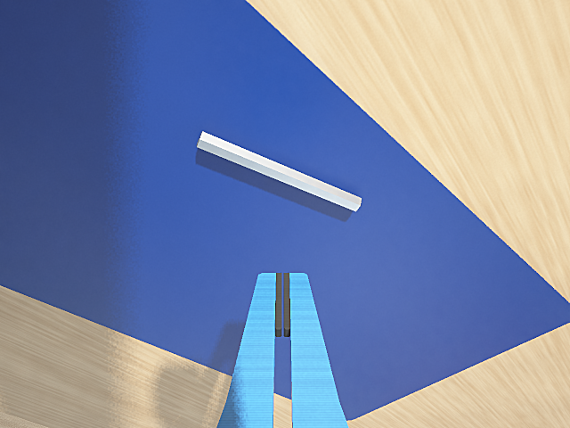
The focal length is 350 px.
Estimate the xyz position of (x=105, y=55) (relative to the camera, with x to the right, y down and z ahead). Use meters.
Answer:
(-0.070, -0.062, 0.135)

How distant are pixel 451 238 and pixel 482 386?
191mm

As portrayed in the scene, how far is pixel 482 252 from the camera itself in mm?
200

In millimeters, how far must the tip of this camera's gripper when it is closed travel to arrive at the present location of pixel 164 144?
84

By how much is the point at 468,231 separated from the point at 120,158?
18.4cm

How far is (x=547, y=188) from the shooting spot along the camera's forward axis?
175 mm

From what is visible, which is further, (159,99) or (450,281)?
(450,281)

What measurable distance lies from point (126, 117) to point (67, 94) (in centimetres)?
2.4

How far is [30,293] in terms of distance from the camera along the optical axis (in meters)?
0.221

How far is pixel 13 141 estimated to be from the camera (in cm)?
15.7

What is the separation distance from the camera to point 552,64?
0.139m

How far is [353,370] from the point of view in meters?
0.280

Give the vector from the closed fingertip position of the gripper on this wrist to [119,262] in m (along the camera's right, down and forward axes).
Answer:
(-0.097, 0.006, 0.081)

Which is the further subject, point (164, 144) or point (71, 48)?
point (164, 144)

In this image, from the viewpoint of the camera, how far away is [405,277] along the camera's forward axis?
0.699 ft

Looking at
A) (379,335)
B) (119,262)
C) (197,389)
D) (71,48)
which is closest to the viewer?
(71,48)

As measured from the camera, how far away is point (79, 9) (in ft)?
0.411

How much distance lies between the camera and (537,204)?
0.182 meters

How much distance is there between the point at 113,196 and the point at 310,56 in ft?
0.385

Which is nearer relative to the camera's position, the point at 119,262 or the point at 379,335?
the point at 119,262

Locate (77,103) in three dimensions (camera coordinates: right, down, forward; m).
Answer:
(-0.088, -0.047, 0.146)

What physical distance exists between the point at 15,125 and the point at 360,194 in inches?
6.34

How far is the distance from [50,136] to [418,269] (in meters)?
0.205

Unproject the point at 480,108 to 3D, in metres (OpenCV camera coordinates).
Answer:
(0.085, -0.046, 0.150)

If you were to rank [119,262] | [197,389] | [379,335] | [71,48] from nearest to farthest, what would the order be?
[71,48] < [119,262] < [379,335] < [197,389]

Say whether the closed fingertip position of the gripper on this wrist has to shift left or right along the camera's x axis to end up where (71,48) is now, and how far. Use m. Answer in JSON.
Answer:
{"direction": "left", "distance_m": 0.081}

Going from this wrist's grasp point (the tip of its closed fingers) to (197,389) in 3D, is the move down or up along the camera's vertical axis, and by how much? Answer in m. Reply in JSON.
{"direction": "down", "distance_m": 0.131}
